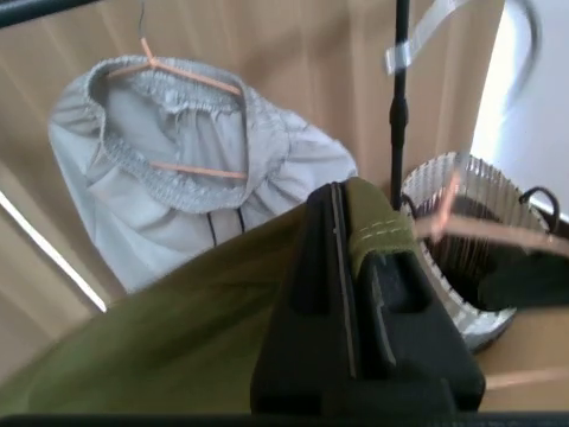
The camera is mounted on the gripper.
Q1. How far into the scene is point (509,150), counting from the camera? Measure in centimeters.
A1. Depth: 133.9cm.

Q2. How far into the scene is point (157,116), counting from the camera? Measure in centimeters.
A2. Depth: 47.2cm.

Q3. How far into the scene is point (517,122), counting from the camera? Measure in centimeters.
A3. Depth: 127.6cm.

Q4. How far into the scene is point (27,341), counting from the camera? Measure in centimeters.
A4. Depth: 75.0cm.

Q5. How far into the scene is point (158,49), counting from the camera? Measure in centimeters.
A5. Depth: 58.8cm.

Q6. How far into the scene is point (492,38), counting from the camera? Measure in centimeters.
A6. Depth: 104.0cm.

